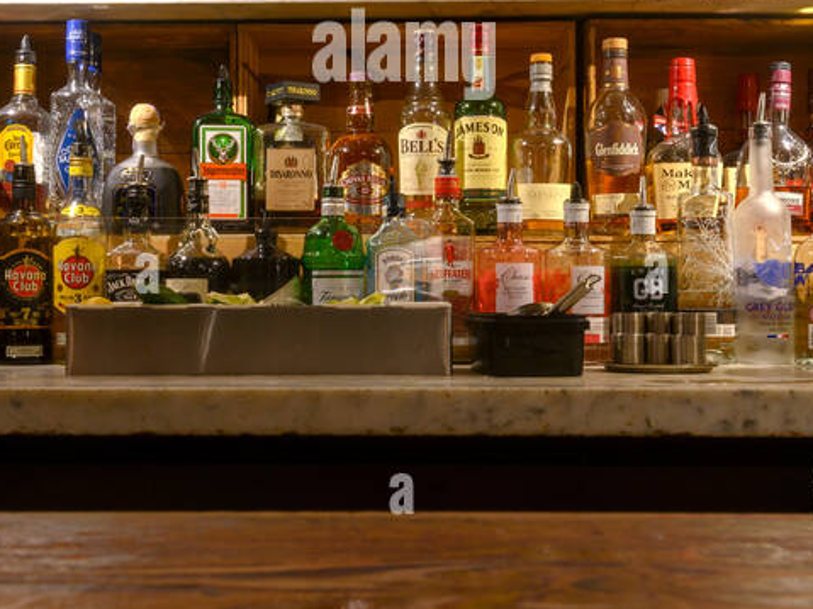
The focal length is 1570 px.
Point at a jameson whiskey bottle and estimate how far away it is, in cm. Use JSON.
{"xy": [482, 138], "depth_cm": 224.4}
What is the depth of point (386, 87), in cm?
242.6
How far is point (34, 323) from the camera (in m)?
2.06
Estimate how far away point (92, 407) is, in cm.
172.9
